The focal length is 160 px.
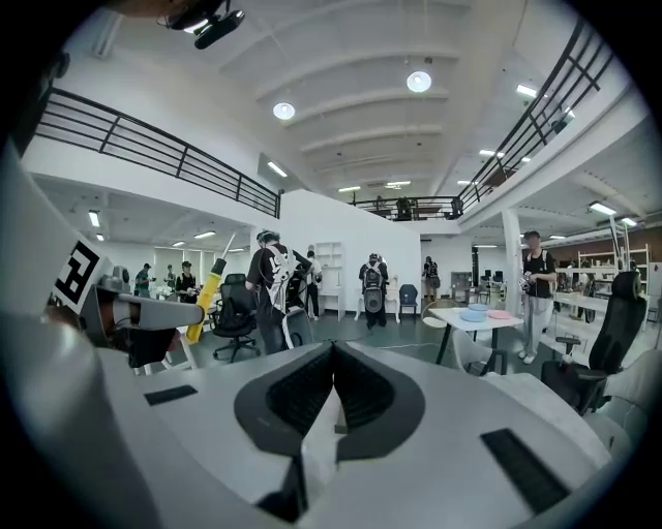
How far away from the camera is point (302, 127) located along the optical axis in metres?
4.606

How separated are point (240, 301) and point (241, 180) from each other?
3365mm

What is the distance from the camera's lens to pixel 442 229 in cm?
460.5

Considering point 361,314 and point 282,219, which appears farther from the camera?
point 282,219

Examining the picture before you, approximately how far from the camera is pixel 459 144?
351.2cm

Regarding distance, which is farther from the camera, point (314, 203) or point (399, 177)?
point (399, 177)

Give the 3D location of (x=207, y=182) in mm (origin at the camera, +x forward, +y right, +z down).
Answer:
(2791, -2929, -1907)

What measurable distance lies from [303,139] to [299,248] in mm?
4588

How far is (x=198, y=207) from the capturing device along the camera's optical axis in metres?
2.563

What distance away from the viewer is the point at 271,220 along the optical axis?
14.228 feet

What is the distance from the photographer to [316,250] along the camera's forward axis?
162.00 inches

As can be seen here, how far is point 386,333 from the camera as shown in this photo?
274.2 cm

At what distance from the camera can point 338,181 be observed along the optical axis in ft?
25.055

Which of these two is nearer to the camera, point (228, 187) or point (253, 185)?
point (228, 187)

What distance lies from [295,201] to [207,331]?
4.048 meters

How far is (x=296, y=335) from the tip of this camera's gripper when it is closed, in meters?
1.407

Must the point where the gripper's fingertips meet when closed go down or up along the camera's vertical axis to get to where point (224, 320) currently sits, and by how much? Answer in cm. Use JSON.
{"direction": "down", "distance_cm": 69.2}

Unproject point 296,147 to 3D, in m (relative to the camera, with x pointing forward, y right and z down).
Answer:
(5.520, -1.556, -4.887)

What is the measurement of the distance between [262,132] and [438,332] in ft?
24.195

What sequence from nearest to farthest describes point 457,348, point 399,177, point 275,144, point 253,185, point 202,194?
point 457,348 < point 202,194 < point 253,185 < point 275,144 < point 399,177

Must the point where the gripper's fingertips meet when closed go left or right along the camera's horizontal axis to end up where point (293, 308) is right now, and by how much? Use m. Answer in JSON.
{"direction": "left", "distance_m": 0.353}

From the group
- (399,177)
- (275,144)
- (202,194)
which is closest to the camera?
(202,194)

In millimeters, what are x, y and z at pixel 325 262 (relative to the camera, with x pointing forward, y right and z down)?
(4034, -219, -37)

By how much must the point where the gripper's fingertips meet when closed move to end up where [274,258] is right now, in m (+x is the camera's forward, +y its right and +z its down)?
(1.148, -0.486, -0.100)

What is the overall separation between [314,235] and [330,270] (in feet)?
3.500

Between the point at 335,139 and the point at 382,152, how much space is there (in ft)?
6.708

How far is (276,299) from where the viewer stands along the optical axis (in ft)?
3.970
